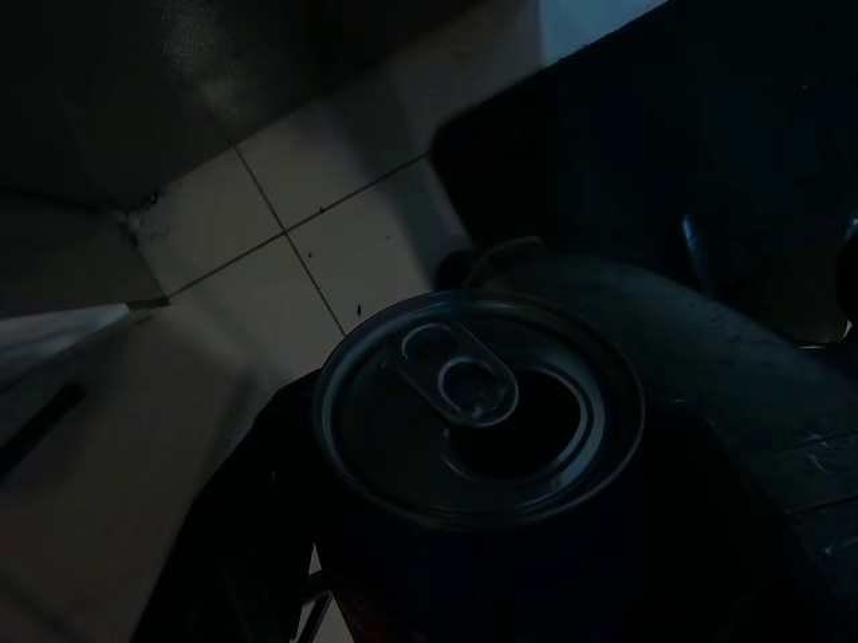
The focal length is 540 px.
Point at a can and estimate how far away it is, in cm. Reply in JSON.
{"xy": [475, 415], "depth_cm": 7.4}
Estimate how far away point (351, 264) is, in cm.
55.3
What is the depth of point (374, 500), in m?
0.069
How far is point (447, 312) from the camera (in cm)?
8.6
